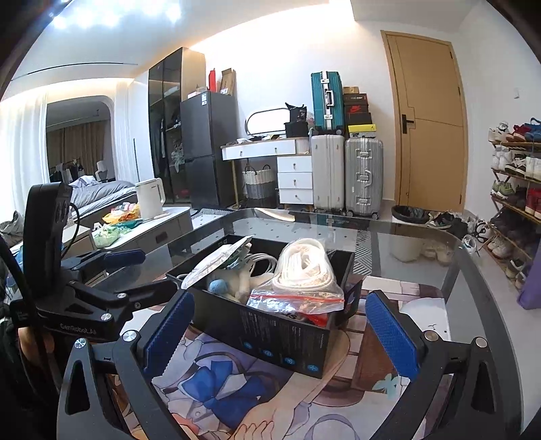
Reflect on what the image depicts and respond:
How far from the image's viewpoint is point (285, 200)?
2.09m

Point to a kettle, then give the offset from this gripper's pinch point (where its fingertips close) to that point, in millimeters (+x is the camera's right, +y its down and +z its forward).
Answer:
(150, 196), offset (-741, -253, 870)

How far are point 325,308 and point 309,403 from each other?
0.295ft

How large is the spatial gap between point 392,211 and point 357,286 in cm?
108.4

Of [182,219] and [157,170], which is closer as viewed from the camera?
[182,219]

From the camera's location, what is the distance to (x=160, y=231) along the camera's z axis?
0.95 meters

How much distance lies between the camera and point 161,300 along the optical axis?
0.14 m

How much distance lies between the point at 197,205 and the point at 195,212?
0.424ft

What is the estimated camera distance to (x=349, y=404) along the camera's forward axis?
0.407 feet

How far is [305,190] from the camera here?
196.2cm

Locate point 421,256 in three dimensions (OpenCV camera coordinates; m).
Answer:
(0.298, 0.046, 0.367)

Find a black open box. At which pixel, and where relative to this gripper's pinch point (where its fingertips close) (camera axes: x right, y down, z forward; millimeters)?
[270, 334], offset (-9, 44, 23)

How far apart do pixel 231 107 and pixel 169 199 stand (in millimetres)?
1608

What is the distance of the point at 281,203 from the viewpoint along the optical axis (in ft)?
6.97

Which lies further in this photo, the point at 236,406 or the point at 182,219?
the point at 182,219

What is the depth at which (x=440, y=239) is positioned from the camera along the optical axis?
1.349 ft

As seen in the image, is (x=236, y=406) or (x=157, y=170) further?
(x=157, y=170)

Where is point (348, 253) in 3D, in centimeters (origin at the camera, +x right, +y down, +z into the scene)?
(7.5, 2.1, 22.2)

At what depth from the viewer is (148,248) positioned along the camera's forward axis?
2.855ft

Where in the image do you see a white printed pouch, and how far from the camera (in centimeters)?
(216, 264), 18.7 centimeters
